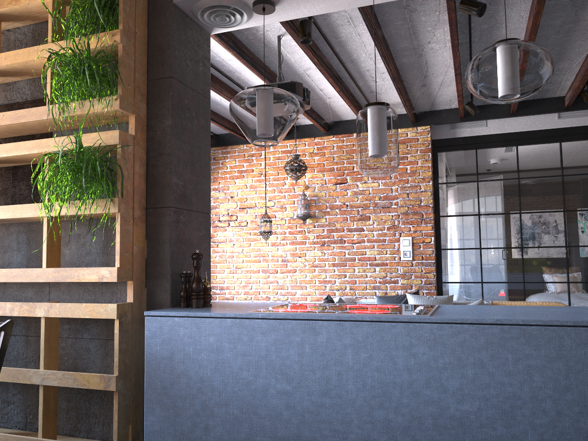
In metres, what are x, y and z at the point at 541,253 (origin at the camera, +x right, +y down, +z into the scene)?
(2.64, 0.32, 5.42)

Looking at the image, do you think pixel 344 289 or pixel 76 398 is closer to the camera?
pixel 76 398

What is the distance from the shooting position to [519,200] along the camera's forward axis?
5.52 meters

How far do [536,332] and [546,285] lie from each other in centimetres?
405

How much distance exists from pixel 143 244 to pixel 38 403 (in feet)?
3.56

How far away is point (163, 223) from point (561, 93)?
4.45 metres

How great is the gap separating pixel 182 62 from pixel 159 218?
84 centimetres

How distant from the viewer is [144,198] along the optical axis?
8.51 feet

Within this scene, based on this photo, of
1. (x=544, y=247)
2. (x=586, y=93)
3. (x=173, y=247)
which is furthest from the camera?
(x=544, y=247)

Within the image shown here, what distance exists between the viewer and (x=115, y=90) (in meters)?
2.57

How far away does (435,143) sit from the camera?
5.85 metres

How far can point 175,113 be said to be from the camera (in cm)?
262

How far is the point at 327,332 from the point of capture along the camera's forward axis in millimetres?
2030

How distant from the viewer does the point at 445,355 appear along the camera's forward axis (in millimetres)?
1876

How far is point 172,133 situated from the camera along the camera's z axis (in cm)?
259

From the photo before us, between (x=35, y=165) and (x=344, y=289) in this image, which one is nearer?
(x=35, y=165)

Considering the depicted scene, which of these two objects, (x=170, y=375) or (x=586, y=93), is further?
(x=586, y=93)

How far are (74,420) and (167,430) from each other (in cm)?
74

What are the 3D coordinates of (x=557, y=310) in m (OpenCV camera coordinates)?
(1.08, 0.36, 2.08)

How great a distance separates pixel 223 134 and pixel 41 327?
4.34m

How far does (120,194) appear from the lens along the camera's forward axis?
2431 millimetres

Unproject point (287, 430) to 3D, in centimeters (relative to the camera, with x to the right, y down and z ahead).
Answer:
(-3, 84, 206)

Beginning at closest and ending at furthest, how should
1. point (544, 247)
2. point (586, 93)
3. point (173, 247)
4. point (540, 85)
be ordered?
point (540, 85)
point (173, 247)
point (586, 93)
point (544, 247)
